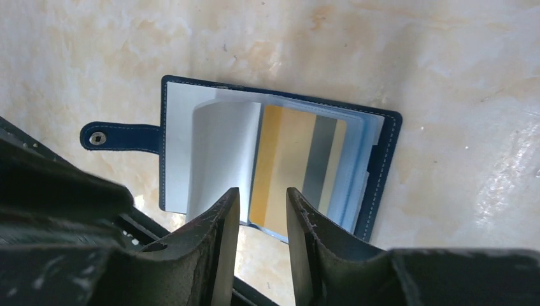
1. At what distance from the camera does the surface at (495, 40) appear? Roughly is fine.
Close to 13cm.
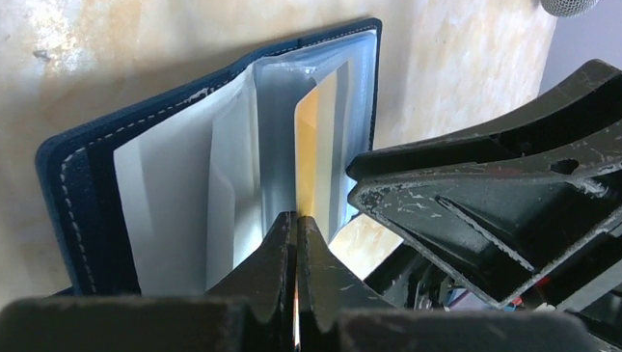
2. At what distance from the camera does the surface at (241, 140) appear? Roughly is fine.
Close to 14cm.
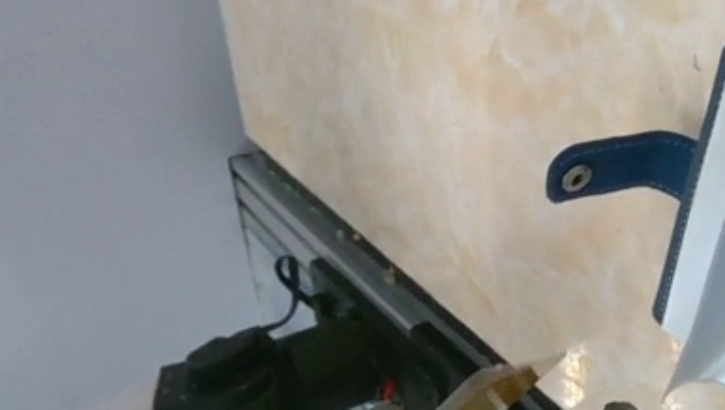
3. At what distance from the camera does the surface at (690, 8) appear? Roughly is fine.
Close to 23cm.
